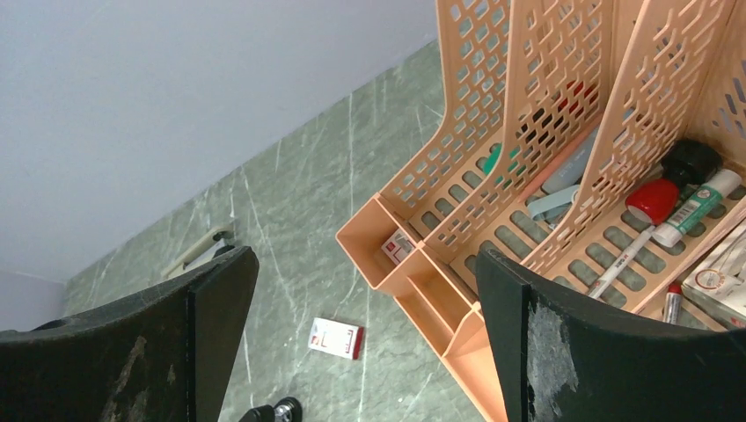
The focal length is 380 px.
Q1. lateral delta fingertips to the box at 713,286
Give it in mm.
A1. 263 right

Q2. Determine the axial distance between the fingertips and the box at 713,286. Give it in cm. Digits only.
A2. 6.1

